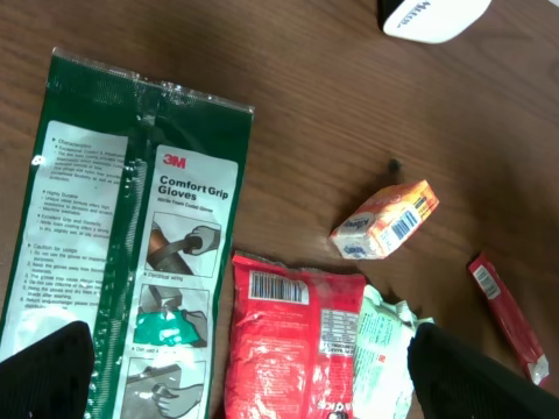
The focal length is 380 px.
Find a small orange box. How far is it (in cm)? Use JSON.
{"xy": [386, 219], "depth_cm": 27.7}
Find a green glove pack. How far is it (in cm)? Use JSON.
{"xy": [131, 234], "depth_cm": 24.7}
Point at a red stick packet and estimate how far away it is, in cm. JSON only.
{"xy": [508, 320], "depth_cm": 37.0}
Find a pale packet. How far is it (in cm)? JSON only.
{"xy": [380, 350], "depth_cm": 29.4}
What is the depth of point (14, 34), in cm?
24.4
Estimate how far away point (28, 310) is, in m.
0.226
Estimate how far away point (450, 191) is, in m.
0.376
